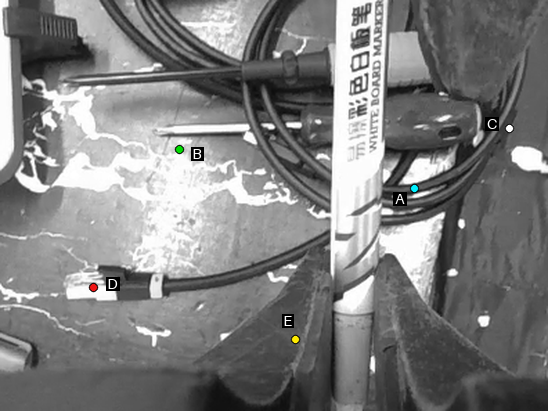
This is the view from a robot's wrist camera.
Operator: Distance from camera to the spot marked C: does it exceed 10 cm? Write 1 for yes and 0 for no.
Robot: 1
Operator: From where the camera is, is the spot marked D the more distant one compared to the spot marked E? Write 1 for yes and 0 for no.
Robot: 1
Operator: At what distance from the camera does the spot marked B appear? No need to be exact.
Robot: 31 cm
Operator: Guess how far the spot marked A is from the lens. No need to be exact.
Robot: 29 cm
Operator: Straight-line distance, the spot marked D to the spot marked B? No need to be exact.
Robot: 8 cm
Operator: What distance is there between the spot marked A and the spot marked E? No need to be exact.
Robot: 21 cm
